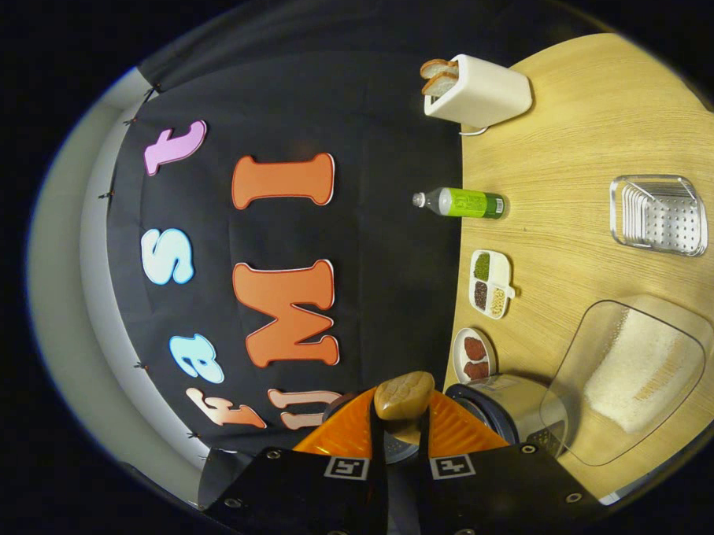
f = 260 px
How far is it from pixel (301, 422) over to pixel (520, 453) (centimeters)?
About 107.9 cm.
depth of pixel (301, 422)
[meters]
Close to 0.851 m.
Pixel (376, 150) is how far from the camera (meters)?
The depth is 0.660 m.
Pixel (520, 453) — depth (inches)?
1.9 in or so.
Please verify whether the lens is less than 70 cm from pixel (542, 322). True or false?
true
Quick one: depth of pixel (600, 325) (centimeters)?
I'd say 22.5 cm.
